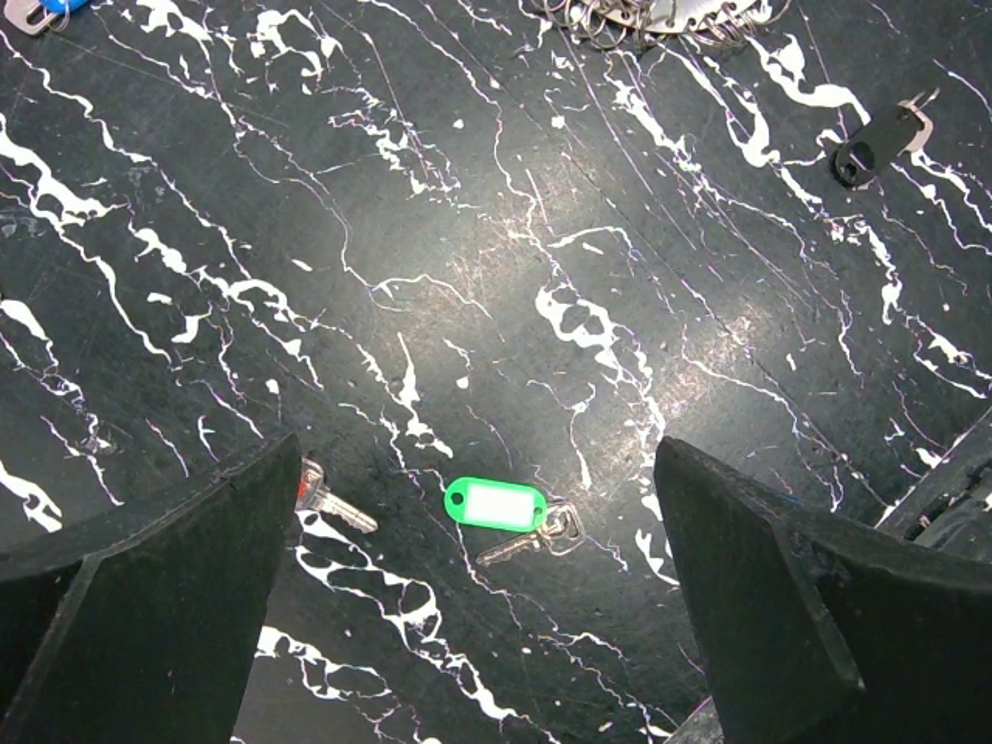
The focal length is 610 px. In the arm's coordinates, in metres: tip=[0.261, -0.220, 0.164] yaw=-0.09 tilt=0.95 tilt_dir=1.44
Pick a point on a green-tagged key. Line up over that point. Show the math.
Green-tagged key: pixel (496, 502)
Where the gripper would land: (462, 435)
Error right in the picture ≈ 0.017 m
Error up in the picture ≈ -0.032 m
Picture right, in the arm's axes = (cos(yaw), sin(yaw)) = (cos(-0.09), sin(-0.09)) = (0.996, -0.090)
Picture up, in the arm's axes = (-sin(yaw), cos(yaw)) = (0.090, 0.996)
Move = error right × picture right + error up × picture up = 0.017 × (0.996, -0.090) + (-0.032) × (0.090, 0.996) = (0.014, -0.033) m
Target = tip + move = (0.261, -0.220) + (0.014, -0.033) = (0.275, -0.253) m
Distance to move = √(0.014² + (-0.033)²) = 0.036 m
Lined up to begin with (within 0.02 m)? 0.036 ≥ 0.02, so no
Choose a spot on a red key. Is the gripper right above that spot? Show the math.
Red key: pixel (344, 509)
Where the gripper would land: (462, 435)
Error right in the picture ≈ -0.055 m
Error up in the picture ≈ -0.035 m
Picture right, in the arm's axes = (cos(yaw), sin(yaw)) = (cos(-0.09), sin(-0.09)) = (0.996, -0.090)
Picture up, in the arm's axes = (-sin(yaw), cos(yaw)) = (0.090, 0.996)
Move = error right × picture right + error up × picture up = -0.055 × (0.996, -0.090) + (-0.035) × (0.090, 0.996) = (-0.058, -0.030) m
Target = tip + move = (0.261, -0.220) + (-0.058, -0.030) = (0.203, -0.250) m
Distance to move = √((-0.058)² + (-0.030)²) = 0.065 m
Lined up (within 0.02 m)? 0.065 ≥ 0.02, so no
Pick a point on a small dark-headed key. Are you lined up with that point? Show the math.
Small dark-headed key: pixel (871, 143)
Where the gripper would land: (462, 435)
Error right in the picture ≈ 0.207 m
Error up in the picture ≈ 0.148 m
Picture right, in the arm's axes = (cos(yaw), sin(yaw)) = (cos(-0.09), sin(-0.09)) = (0.996, -0.090)
Picture up, in the arm's axes = (-sin(yaw), cos(yaw)) = (0.090, 0.996)
Move = error right × picture right + error up × picture up = 0.207 × (0.996, -0.090) + 0.148 × (0.090, 0.996) = (0.219, 0.129) m
Target = tip + move = (0.261, -0.220) + (0.219, 0.129) = (0.480, -0.091) m
Distance to move = √(0.219² + 0.129²) = 0.254 m
Lined up (within 0.02 m)? 0.254 ≥ 0.02, so no
